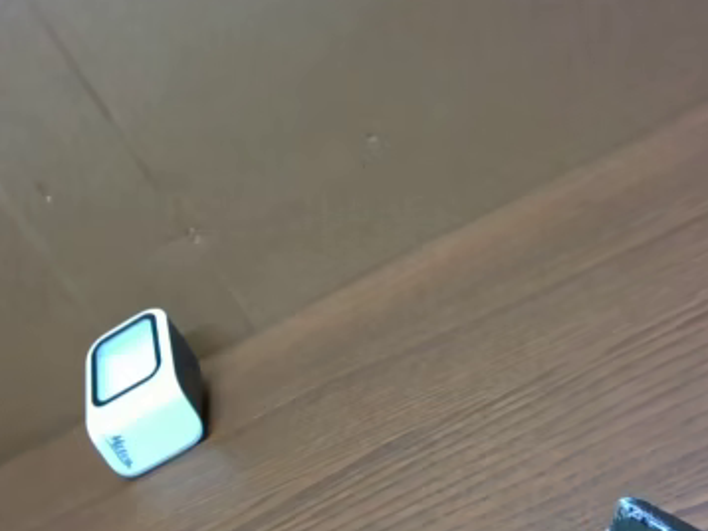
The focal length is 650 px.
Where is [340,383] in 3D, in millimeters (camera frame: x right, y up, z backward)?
(-12, -93, -503)

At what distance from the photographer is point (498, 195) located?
0.625 metres

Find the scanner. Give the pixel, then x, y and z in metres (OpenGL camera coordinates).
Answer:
[143,395], at (-0.173, -0.107, -0.510)

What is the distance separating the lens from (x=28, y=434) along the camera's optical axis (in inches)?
28.06

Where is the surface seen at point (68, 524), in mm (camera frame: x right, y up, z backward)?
(-244, -221, -516)

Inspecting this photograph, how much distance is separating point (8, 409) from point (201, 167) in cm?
37.5

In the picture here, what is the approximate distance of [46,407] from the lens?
2.292 ft

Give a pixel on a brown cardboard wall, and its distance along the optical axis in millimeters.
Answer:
[256,102], 580 millimeters

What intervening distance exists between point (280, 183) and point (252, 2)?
0.158 metres

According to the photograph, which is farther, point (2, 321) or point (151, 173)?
point (2, 321)

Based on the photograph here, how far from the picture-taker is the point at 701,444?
0.307 meters

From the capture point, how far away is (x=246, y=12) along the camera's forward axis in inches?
21.67

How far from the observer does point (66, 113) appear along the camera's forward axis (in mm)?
574

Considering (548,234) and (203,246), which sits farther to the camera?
(203,246)

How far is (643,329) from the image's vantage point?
1.290 ft

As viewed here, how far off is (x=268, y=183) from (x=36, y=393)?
365 mm

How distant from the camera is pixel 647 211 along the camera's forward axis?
50.2 cm

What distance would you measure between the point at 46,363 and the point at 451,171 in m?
0.475
